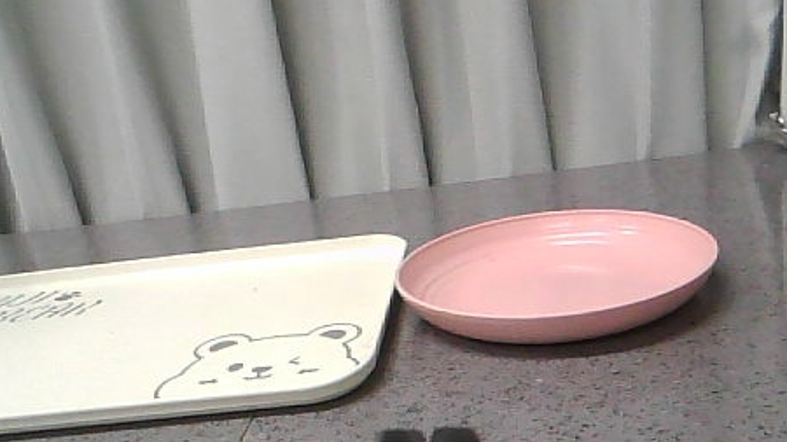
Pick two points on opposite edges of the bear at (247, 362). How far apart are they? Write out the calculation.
Physical size: about 10.1 cm
Endpoints: (183, 369), (352, 352)
Size in the image = sqrt((352 - 183)^2 + (369 - 352)^2) = 170 px
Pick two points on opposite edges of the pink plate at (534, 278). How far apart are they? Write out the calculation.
Physical size: about 18.8 cm
Endpoints: (399, 292), (714, 260)
Size in the image = sqrt((714 - 399)^2 + (292 - 260)^2) = 317 px
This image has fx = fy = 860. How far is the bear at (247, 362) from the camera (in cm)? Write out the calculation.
Distance from the camera = focal length * physical size / size in the image = 860 * 10.1 / 170 = 51.1 cm
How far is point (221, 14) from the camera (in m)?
0.850
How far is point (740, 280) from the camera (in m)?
0.536
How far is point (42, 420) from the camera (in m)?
0.459
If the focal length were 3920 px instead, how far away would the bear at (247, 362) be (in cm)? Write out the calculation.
Distance from the camera = focal length * physical size / size in the image = 3920 * 10.1 / 170 = 232.9 cm
